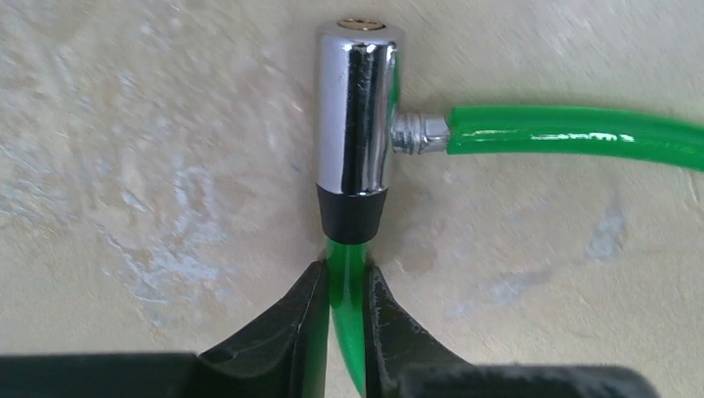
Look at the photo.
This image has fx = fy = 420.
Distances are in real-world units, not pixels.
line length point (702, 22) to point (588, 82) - 0.029 metres
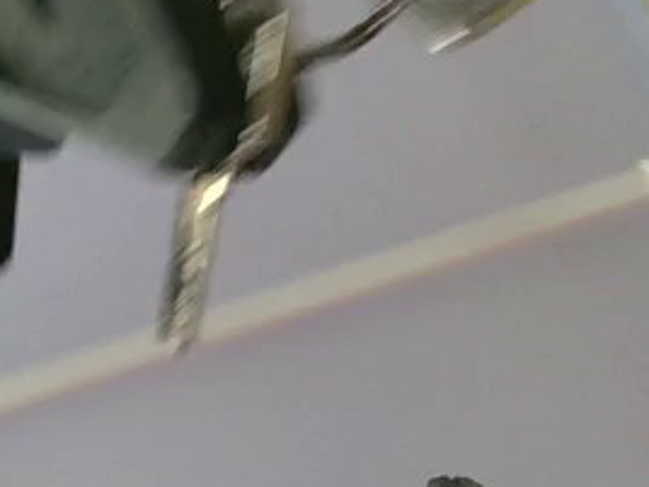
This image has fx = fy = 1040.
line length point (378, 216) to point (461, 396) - 0.151 metres
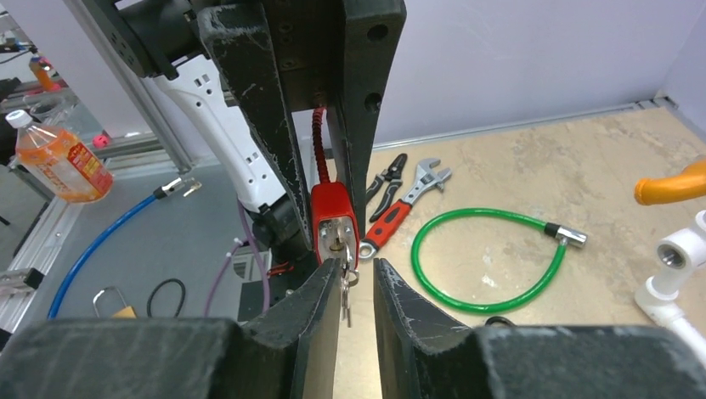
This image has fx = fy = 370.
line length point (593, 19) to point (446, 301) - 0.578 metres
